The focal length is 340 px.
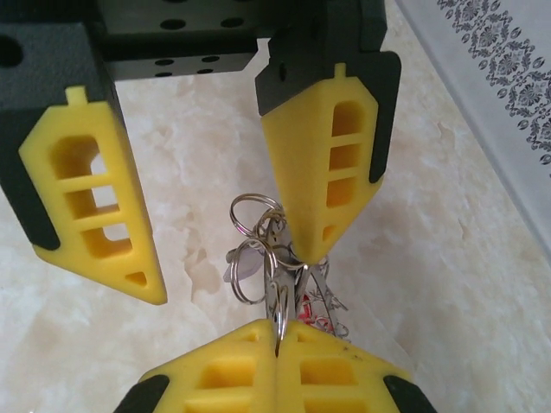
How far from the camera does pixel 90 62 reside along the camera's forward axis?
0.071 metres

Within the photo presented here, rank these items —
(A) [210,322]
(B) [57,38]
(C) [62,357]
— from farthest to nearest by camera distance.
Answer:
1. (A) [210,322]
2. (C) [62,357]
3. (B) [57,38]

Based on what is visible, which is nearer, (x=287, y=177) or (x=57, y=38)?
(x=57, y=38)

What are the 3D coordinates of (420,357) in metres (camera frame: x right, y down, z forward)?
(0.133, 0.138, 0.307)

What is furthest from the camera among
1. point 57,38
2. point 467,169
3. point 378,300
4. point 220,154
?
point 467,169

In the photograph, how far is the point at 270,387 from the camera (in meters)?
0.060

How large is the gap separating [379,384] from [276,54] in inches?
4.01

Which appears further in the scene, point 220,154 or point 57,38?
point 220,154

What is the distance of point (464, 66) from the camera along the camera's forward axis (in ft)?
1.834

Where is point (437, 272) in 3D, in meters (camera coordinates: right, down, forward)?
(0.172, 0.071, 0.360)

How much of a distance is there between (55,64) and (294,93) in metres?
0.063

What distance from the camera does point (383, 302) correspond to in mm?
321

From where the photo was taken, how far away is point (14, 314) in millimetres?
227

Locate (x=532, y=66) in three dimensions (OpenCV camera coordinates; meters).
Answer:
(0.356, -0.195, 0.467)

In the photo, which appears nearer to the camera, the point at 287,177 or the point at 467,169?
the point at 287,177

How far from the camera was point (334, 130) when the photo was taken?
0.106 meters

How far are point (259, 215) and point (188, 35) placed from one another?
0.230 m

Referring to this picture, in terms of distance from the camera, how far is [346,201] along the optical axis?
0.363 feet

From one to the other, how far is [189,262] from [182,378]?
0.741 feet

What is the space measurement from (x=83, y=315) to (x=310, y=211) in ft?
0.693

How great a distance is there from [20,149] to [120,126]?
22 mm

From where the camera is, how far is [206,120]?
1.172 feet

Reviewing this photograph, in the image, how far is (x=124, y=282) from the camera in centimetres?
9.2
